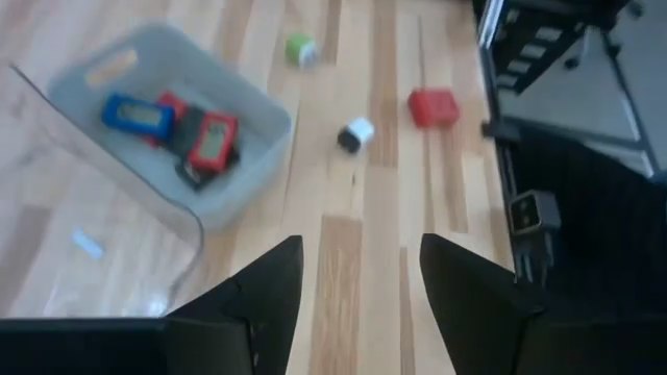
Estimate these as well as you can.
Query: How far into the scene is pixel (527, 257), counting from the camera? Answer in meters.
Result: 0.395
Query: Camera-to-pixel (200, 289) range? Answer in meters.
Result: 0.325
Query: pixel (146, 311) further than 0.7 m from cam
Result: no
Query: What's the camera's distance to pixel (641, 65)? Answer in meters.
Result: 2.025
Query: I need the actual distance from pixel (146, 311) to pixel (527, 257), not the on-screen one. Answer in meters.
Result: 0.411
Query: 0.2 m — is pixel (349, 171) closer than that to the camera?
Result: no
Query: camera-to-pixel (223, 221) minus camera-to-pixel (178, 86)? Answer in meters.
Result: -0.059
